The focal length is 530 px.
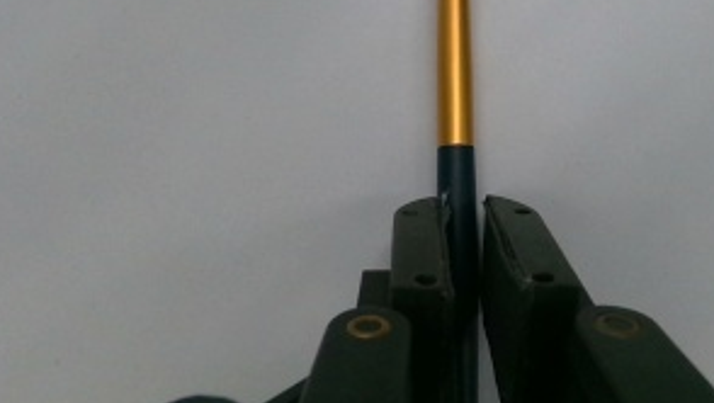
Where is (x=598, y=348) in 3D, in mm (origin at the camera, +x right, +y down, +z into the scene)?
(29, 18, 61)

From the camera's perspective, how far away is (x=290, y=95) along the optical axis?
0.377 ft

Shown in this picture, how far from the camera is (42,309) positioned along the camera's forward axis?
0.117m

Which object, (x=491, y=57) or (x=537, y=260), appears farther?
(x=491, y=57)

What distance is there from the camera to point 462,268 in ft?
0.296

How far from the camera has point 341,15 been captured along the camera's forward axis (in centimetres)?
11.5

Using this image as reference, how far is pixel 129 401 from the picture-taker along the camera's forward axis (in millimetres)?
113

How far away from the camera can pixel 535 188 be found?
108mm

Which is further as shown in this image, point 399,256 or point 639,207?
point 639,207

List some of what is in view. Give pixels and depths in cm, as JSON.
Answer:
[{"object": "small brush", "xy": [455, 57], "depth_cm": 10.6}]

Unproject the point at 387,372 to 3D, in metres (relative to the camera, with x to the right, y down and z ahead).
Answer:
(0.004, 0.020, 0.060)

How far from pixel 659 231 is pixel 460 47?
0.056m

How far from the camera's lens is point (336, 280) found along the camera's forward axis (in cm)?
11.1

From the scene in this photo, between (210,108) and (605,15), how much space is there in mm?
87

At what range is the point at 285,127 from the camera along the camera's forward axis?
0.115m

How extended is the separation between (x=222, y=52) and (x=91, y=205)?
4.3 centimetres

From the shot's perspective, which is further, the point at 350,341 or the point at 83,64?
the point at 83,64

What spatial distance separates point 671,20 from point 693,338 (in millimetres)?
68
